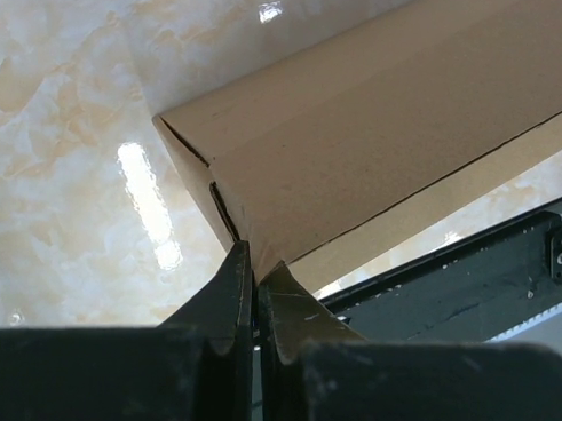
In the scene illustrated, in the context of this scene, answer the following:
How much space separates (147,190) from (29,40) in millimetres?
123

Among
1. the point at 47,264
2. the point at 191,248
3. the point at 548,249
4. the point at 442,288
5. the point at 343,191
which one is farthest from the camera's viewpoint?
the point at 548,249

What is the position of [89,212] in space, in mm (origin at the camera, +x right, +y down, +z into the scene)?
(-137, 1, 312)

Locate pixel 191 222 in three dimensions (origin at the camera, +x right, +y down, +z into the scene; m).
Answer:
(-0.069, 0.009, 0.344)

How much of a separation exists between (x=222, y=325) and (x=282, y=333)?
0.44 inches

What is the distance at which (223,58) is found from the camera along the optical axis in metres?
0.31

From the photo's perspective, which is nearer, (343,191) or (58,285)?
(343,191)

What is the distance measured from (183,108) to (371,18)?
163 mm

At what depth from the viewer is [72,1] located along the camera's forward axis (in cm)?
26.6

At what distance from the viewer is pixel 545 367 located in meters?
0.03

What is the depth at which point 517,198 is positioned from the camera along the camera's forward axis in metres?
0.47

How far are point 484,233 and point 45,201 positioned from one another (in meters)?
0.41

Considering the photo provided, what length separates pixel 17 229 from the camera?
0.976ft

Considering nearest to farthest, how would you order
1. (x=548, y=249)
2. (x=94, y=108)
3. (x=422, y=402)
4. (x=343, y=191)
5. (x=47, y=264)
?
(x=422, y=402), (x=343, y=191), (x=94, y=108), (x=47, y=264), (x=548, y=249)

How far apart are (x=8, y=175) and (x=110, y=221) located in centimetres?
7.4

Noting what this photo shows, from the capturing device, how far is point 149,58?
29.4 centimetres

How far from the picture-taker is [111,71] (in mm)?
288

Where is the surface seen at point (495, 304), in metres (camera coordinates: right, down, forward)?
(0.229, 0.101, 0.496)

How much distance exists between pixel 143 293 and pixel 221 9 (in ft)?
0.72

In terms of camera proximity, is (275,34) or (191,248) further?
(191,248)

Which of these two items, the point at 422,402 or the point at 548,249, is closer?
the point at 422,402

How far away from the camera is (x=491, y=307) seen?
0.49 meters

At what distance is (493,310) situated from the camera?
0.50 meters
